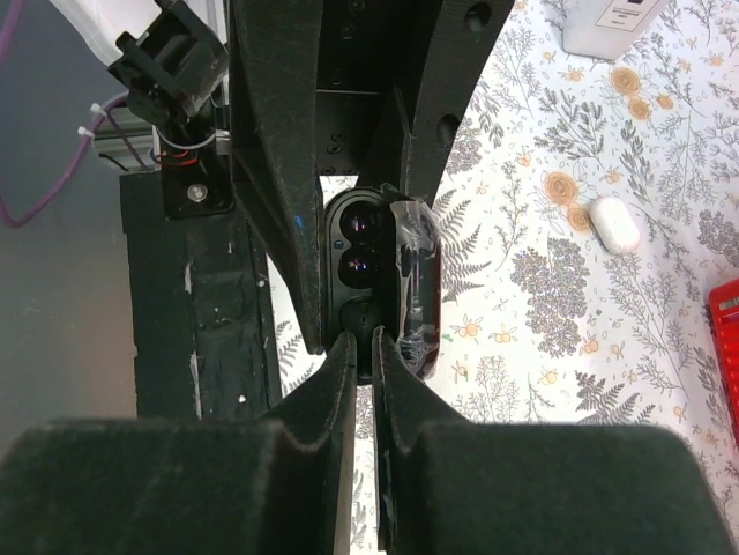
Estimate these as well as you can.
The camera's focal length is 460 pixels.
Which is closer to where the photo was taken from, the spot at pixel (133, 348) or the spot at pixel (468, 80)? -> spot at pixel (468, 80)
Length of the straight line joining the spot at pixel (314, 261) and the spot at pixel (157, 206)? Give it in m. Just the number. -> 0.378
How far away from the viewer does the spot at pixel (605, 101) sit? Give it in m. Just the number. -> 0.551
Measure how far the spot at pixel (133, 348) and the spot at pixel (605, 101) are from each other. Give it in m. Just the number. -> 0.600
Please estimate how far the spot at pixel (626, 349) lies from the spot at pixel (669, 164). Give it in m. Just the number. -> 0.237
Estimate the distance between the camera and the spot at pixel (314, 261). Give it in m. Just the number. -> 0.149
